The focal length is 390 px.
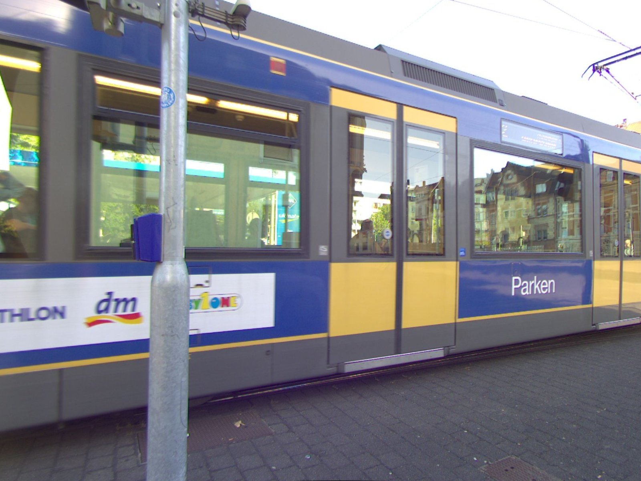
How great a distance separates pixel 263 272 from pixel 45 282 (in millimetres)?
1382

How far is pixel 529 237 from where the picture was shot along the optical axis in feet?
16.5

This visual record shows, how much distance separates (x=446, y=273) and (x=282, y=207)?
190 centimetres

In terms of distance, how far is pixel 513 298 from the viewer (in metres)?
4.58

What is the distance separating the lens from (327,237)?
6.33 metres

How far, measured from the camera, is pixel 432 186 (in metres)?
3.99

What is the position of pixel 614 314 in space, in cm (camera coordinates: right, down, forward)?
(446, 108, 575)

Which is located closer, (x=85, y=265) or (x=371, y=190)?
(x=85, y=265)

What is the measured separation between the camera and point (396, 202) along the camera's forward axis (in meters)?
4.50

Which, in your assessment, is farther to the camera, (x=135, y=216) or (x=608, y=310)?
(x=608, y=310)

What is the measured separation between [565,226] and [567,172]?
71 centimetres

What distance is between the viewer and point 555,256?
4.92 m

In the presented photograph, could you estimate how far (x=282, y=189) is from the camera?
127 inches

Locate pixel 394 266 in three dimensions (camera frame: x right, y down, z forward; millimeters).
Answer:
(703, 237, 3739)

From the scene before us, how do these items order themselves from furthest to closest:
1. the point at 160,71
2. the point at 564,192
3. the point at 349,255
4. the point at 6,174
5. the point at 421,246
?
the point at 564,192
the point at 421,246
the point at 349,255
the point at 6,174
the point at 160,71

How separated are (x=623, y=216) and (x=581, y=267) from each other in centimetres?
142

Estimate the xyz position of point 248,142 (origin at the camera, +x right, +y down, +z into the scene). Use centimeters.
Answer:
(-55, -72, 307)

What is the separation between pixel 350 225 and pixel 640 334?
576 centimetres

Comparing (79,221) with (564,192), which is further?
(564,192)

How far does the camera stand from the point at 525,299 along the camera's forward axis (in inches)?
186

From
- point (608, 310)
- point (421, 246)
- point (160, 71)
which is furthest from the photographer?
point (608, 310)

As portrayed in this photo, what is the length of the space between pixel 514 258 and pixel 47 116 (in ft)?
17.7

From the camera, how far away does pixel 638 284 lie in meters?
6.01
